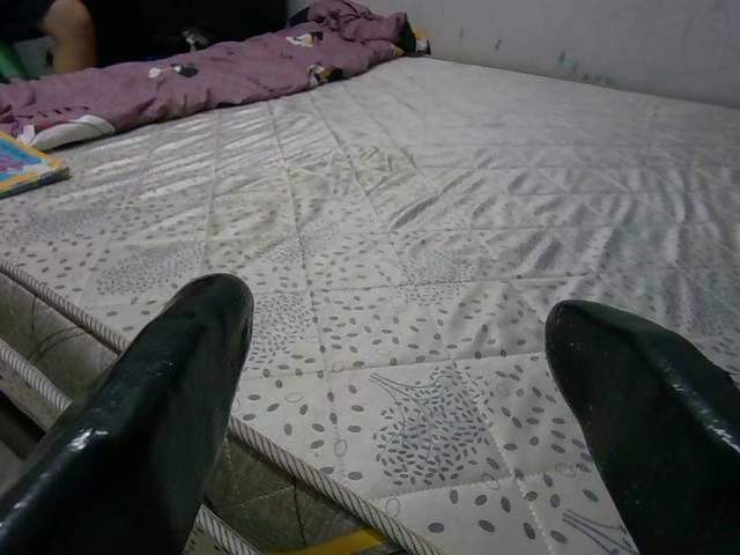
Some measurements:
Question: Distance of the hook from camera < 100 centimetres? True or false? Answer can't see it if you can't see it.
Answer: can't see it

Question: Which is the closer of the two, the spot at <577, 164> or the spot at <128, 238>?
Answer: the spot at <128, 238>

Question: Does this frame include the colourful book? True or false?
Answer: true

